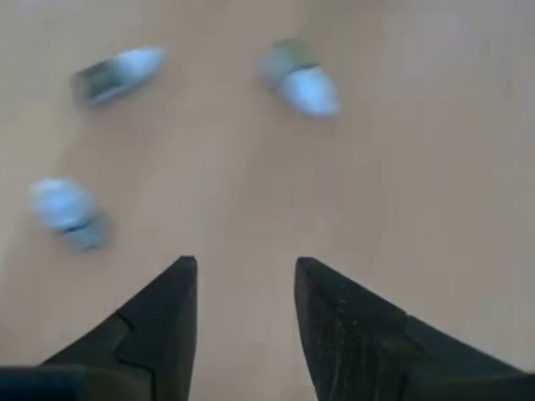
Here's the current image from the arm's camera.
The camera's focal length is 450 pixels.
(1) Is the white-capped bottle at x=292, y=70 sitting left or right of the fingertips? Reply in plain English.
Solution: The answer is right.
(2) How far must you still advance to be level with the white-capped bottle at x=292, y=70? In centimeters, please. Reply in plain English.
Solution: Roughly 14.4cm.
(3) tell me up or down in the wrist image to point at the white-capped bottle at x=292, y=70
Reply in plain English.
Solution: Up, in the image.
(4) Find the depth of the white cap at x=62, y=202. In centimeters, please. Reply in plain English.
Solution: Somewhere near 17.7cm.
(5) how far is the white cap at x=62, y=202 off the gripper centerline, left or right? In centimeters, please. Reply in plain English.
Solution: Should be 6.6cm to the left.
